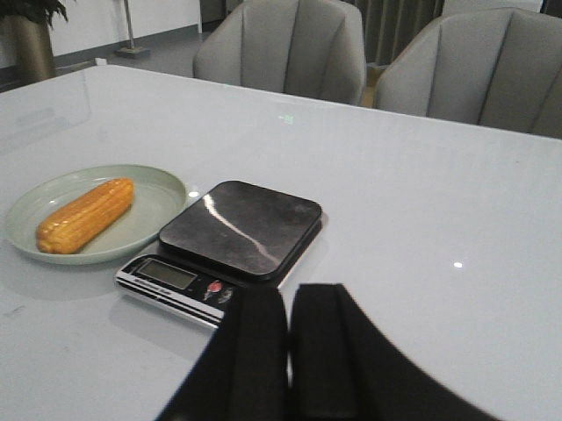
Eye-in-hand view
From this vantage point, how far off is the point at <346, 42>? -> 110.7 centimetres
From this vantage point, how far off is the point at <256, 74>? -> 126.3 centimetres
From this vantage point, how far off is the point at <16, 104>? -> 87.8 centimetres
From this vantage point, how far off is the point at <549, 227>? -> 53.2 centimetres
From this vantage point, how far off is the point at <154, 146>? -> 71.3 centimetres
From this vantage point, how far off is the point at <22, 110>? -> 84.8 centimetres
